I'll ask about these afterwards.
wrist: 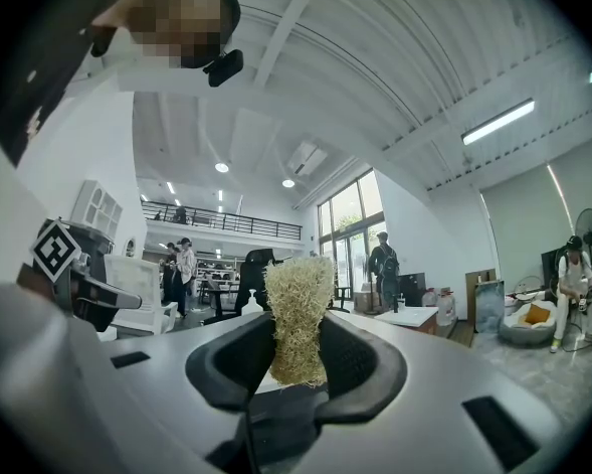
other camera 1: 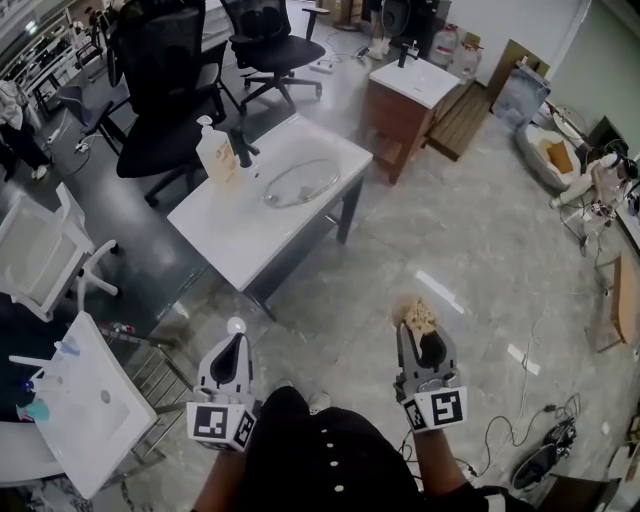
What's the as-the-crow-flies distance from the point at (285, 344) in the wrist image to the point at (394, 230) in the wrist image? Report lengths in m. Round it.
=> 4.3 m
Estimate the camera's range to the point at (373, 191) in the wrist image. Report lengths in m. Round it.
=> 4.6 m
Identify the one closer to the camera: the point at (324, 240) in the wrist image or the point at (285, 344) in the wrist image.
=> the point at (285, 344) in the wrist image
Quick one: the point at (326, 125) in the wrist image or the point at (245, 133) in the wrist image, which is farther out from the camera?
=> the point at (245, 133) in the wrist image
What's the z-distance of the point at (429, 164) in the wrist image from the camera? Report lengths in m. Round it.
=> 2.0 m
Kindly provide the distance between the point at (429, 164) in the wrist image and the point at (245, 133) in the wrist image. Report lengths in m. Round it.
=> 5.4 m
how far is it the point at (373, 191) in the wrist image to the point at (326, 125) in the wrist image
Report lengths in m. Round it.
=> 3.8 m
